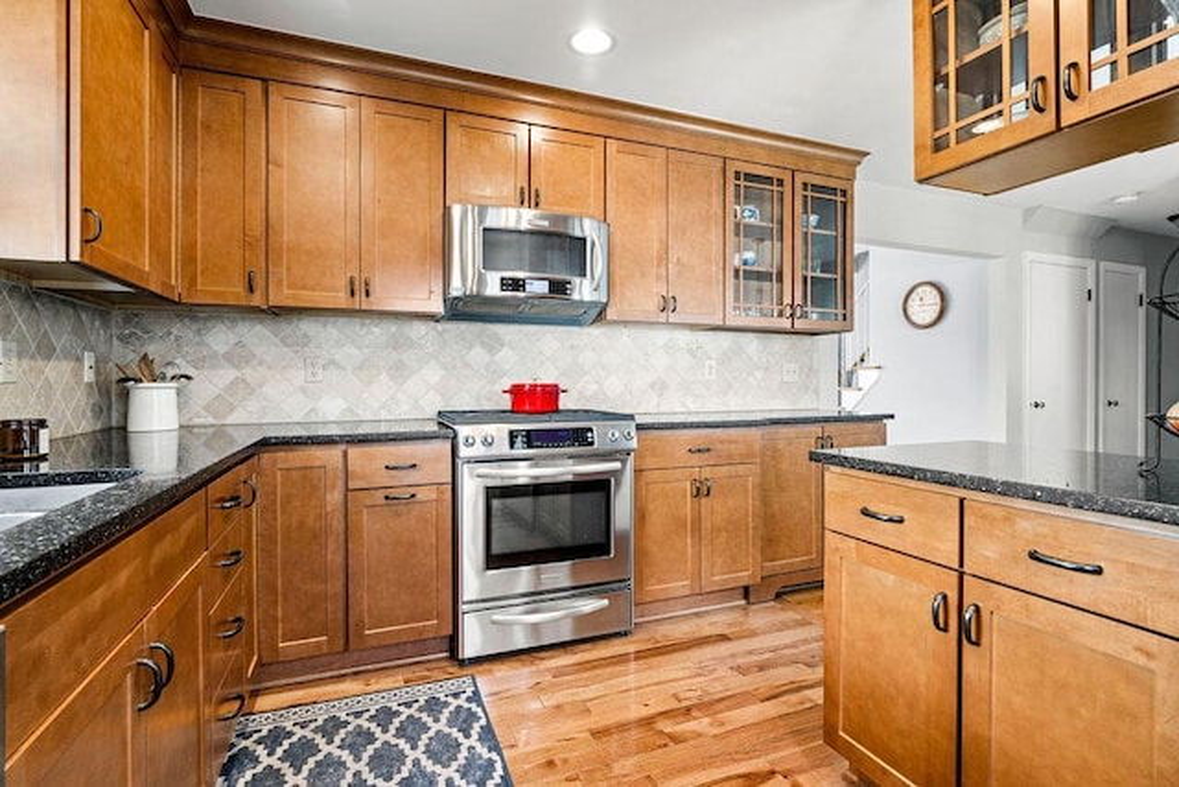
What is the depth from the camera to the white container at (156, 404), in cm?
229.5
